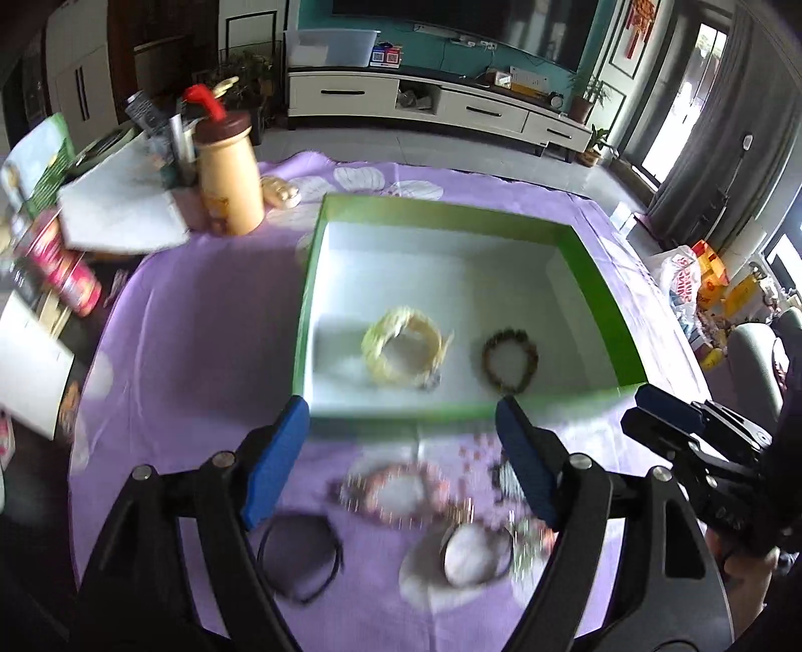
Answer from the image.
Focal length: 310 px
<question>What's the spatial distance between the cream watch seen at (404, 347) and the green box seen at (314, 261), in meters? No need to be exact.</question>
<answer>0.10 meters</answer>
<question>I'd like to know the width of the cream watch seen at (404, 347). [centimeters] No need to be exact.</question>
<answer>7 centimeters, roughly.</answer>
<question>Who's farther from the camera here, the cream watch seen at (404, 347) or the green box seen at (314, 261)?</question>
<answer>The cream watch, by depth.</answer>
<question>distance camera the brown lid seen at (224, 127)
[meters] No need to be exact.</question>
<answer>0.22 meters from the camera.</answer>
